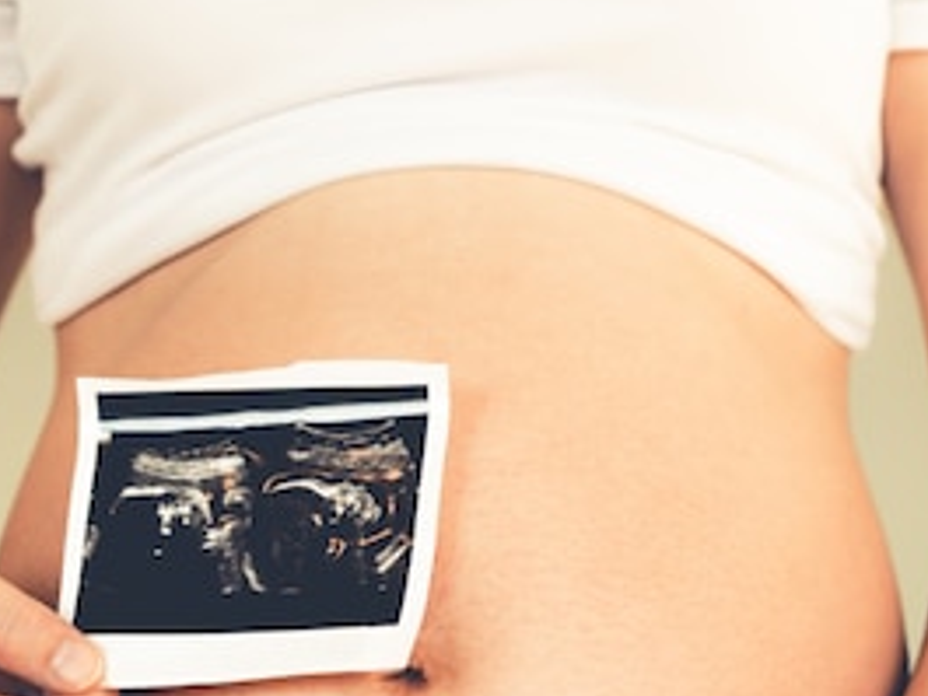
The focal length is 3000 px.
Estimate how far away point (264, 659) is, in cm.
83.6
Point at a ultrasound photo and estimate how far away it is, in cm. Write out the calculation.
Position in the image: (257, 522)
Edge pixels: (68, 575), (439, 466)
Span in pixels = √((439 − 68)² + (575 − 466)²) = 387 px
Physical span ≈ 10.8 cm
Distance from the camera = focal length × physical span / span in pixels = 3000 × 10.8 / 387 = 83.7 cm
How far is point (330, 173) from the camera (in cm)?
92.4
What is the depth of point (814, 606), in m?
0.91
